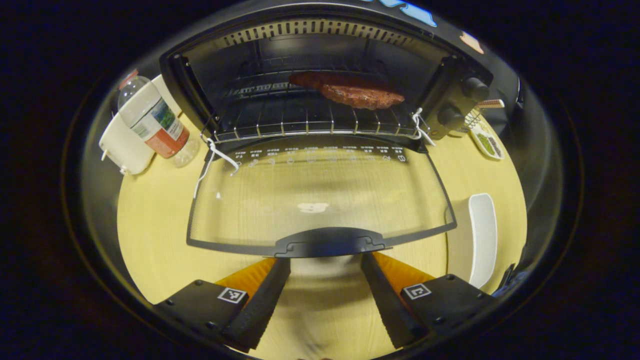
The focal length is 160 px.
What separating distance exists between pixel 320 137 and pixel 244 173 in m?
0.108

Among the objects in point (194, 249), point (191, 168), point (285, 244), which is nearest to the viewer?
point (285, 244)

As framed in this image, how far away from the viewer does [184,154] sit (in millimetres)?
172

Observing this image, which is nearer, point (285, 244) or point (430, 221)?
point (285, 244)

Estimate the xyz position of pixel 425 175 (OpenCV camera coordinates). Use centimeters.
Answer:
(14.0, -1.2, 18.0)

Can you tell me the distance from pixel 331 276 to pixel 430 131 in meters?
0.228

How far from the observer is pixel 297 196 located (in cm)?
16.8

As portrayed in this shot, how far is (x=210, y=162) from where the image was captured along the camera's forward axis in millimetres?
151

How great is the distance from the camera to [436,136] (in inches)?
6.83

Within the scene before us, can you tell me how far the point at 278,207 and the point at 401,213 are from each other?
0.442 feet

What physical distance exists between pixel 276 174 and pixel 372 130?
0.120m

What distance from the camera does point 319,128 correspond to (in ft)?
0.515

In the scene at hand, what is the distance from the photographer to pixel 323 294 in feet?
0.417

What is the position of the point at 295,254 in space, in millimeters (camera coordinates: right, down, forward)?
(-18, 59, 106)

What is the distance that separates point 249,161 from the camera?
18.4cm

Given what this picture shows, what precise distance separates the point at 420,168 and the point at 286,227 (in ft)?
0.615

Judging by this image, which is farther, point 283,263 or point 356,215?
point 356,215

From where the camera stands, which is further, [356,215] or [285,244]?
[356,215]

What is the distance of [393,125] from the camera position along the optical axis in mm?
150

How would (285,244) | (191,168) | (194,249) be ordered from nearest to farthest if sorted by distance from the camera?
(285,244) → (194,249) → (191,168)

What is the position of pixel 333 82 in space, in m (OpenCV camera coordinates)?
(0.016, -0.131, 0.148)

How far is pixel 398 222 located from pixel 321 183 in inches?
3.89

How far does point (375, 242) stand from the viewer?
109mm
